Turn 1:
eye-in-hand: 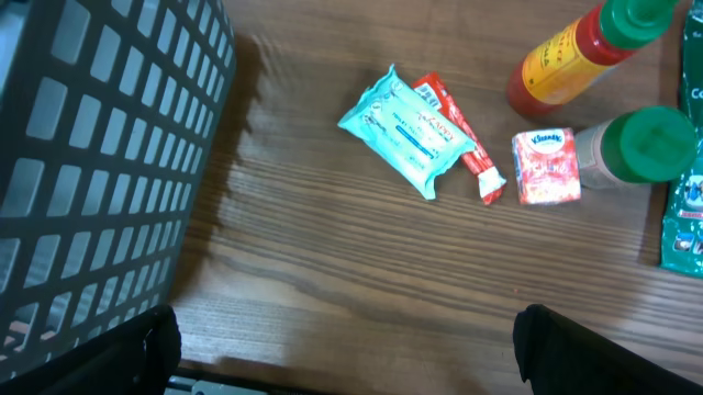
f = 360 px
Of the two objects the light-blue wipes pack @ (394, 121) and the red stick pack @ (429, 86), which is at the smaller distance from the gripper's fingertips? the light-blue wipes pack
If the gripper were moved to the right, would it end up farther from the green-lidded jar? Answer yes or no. no
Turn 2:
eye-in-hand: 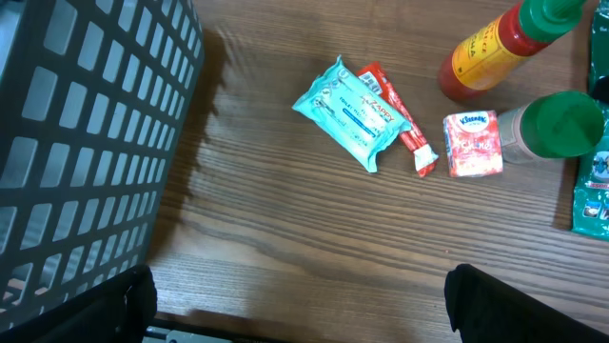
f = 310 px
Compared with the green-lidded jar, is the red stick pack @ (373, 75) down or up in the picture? up
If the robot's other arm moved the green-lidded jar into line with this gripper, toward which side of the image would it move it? left
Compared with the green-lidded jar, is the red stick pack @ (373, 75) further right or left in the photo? left
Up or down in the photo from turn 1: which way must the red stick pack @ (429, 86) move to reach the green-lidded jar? down
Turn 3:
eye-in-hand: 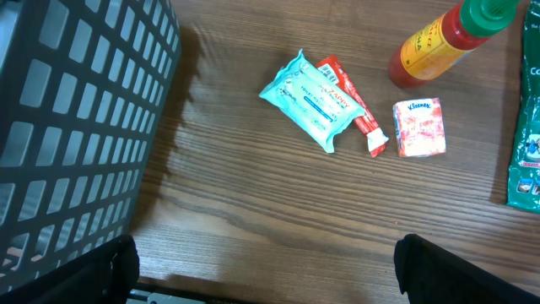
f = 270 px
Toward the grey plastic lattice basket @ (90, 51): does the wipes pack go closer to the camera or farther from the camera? closer
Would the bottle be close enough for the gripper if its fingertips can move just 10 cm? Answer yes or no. no
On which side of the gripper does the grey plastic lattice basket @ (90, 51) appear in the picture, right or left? left
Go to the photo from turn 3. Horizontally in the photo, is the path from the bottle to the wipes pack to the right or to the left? left
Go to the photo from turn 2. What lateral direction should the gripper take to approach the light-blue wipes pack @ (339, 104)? right
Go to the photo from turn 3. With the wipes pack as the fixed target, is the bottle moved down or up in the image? down
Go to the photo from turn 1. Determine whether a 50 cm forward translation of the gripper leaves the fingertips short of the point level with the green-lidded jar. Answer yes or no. no
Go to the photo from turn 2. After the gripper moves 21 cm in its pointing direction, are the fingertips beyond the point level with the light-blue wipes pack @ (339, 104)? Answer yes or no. no
